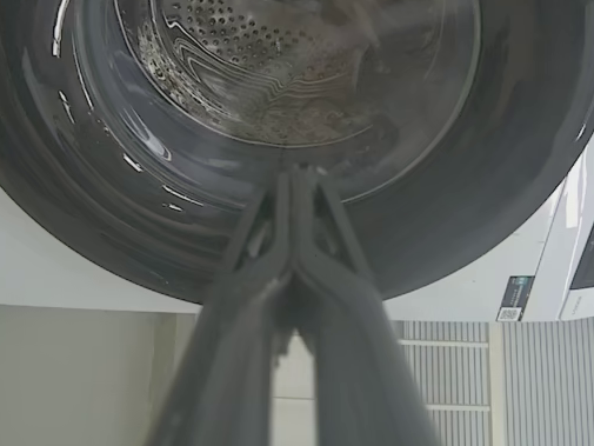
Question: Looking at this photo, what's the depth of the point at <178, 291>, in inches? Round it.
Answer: I'd say 21 inches.

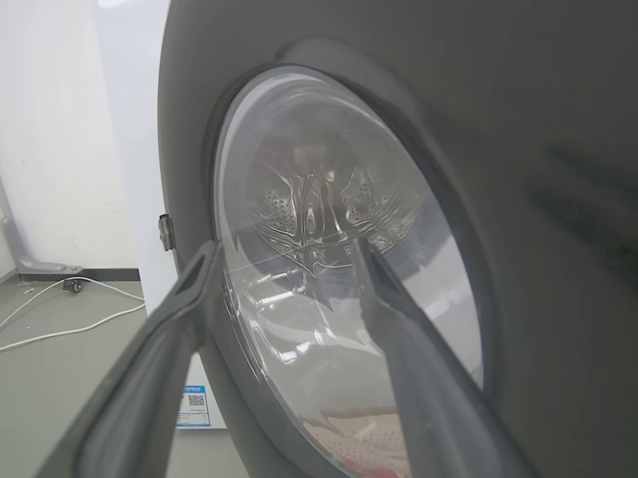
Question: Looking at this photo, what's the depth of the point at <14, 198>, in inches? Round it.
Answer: I'd say 37 inches.

